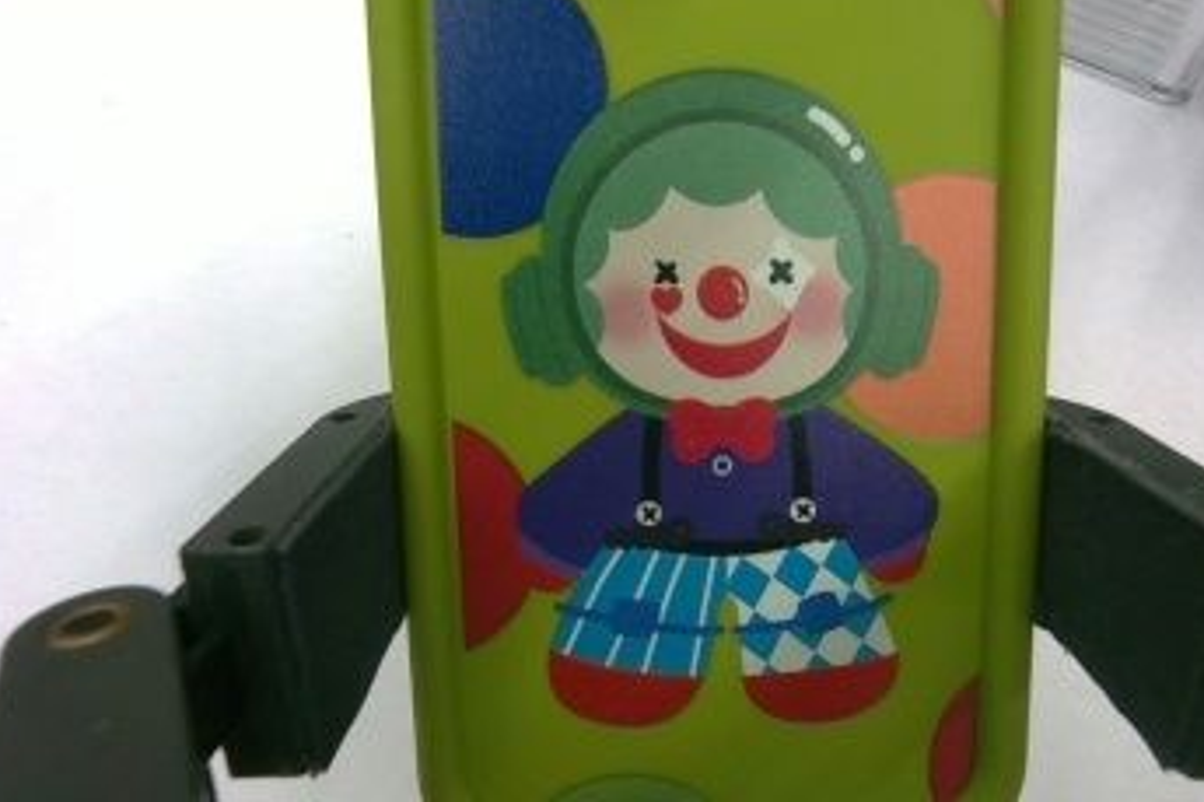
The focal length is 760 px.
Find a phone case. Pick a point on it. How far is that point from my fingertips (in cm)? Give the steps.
Where the fingertips would meet: pixel (716, 425), depth ≈ 11.2 cm
Phone case: pixel (715, 152), depth ≈ 7.3 cm
Ahead = object depth - fingertip depth = 7.3 - 11.2 = -3.9 cm
Right of the fingertips ≈ -0.4 cm
Down from the fingertips ≈ -2.9 cm
Total distance = √(ahead² + right² + down²) = √((-3.9)² + (-0.4)² + (-2.9)²) = 4.9 cm
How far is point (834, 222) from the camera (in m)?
0.074
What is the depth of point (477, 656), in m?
0.082
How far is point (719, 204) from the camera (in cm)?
7.4
